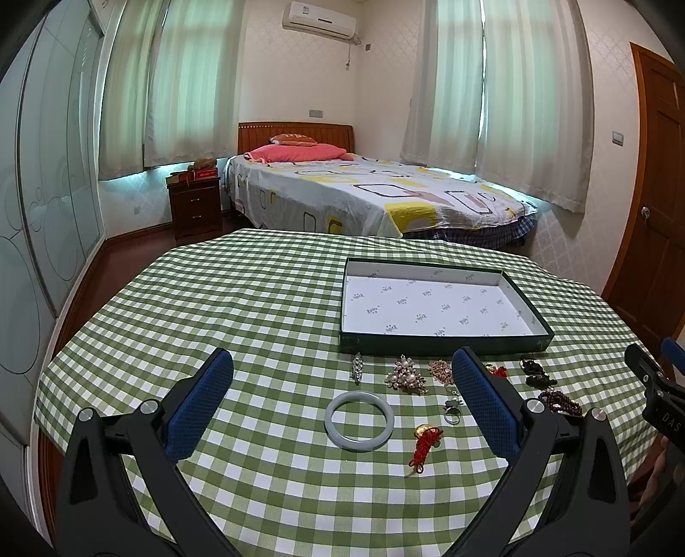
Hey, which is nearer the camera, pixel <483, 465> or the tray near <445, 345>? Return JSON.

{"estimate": "pixel <483, 465>"}

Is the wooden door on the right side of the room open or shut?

The wooden door is shut.

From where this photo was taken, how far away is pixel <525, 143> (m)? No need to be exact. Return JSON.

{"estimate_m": 1.29}

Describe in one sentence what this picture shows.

A gripper reaches over a table with a green and white checked cloth, holding a shallow box, a pale ring and several small trinkets, in a bedroom with a bed and curtained windows.

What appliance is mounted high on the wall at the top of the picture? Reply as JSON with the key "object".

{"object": "air conditioner"}

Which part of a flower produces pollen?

The anther

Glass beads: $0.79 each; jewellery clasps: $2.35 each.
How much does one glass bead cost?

One glass bead costs $0.79.

